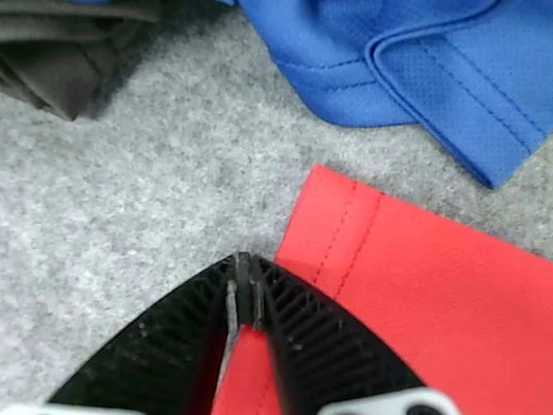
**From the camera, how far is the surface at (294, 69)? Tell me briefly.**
108mm.

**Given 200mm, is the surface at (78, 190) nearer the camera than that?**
Yes.

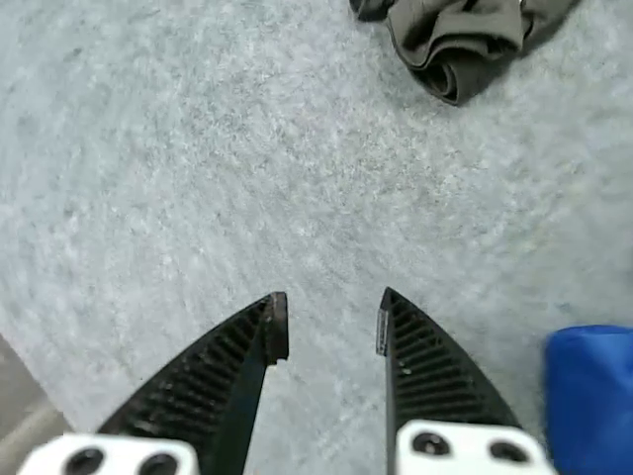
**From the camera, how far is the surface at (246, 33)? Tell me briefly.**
264mm.

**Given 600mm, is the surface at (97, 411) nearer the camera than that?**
Yes.

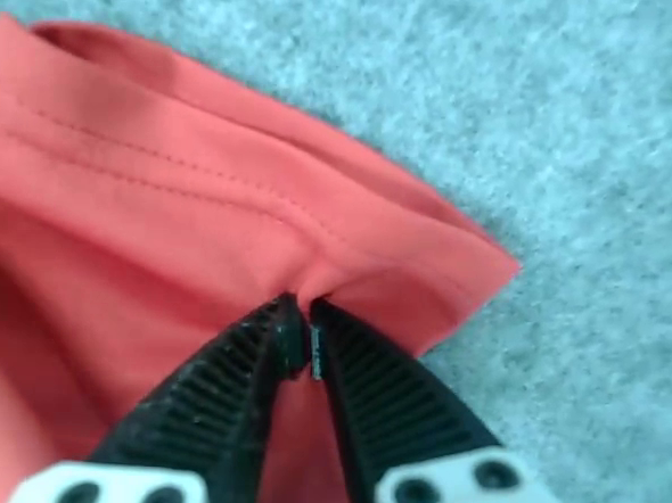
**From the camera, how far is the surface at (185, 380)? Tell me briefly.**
93mm.

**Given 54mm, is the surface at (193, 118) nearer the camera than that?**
No.

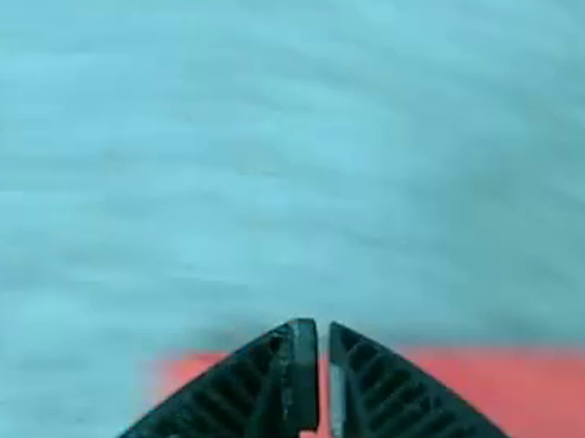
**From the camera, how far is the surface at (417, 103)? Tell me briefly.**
243mm.

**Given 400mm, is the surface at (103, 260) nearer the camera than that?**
Yes.

